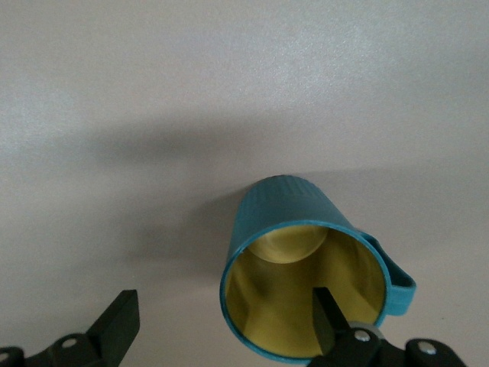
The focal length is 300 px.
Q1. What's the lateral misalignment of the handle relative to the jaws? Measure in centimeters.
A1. right: 9.0 cm

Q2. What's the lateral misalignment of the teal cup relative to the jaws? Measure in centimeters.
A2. right: 4.9 cm

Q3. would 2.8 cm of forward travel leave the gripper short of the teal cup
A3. yes

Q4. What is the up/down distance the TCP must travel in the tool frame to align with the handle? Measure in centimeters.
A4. up: 0.9 cm

